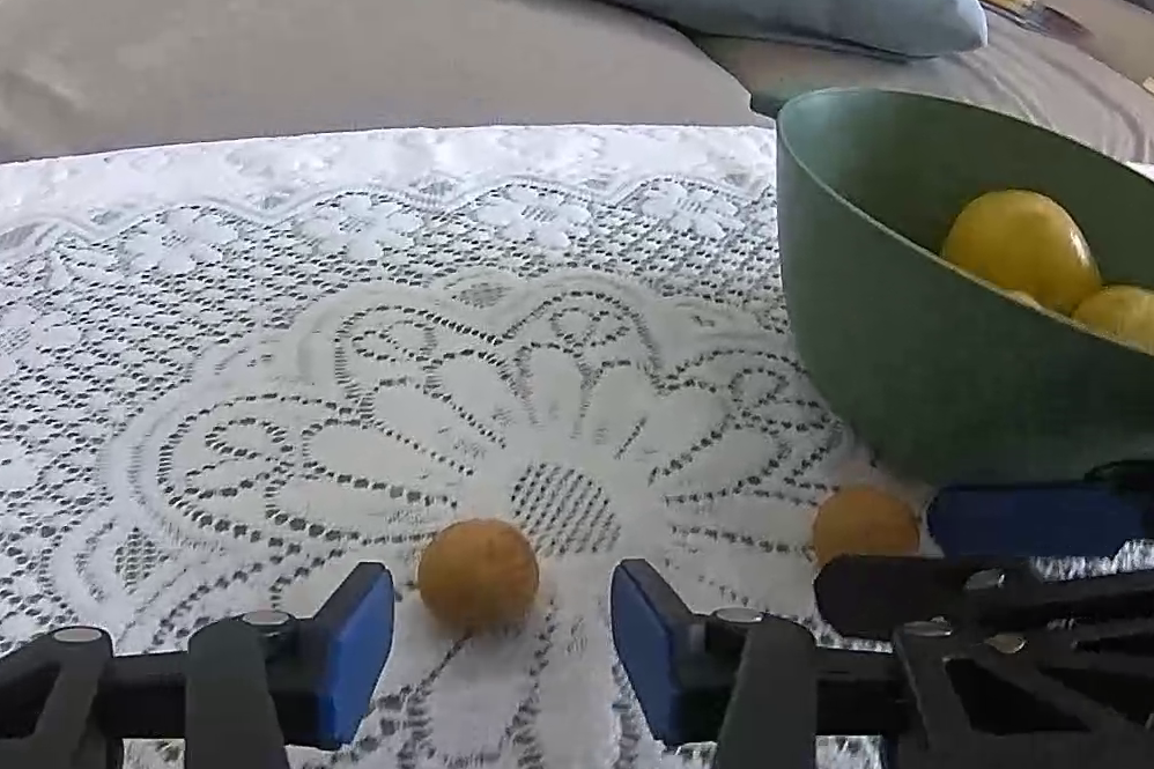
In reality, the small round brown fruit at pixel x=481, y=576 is 27 mm wide.
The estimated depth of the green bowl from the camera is 195 mm.
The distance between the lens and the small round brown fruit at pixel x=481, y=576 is 187 mm.
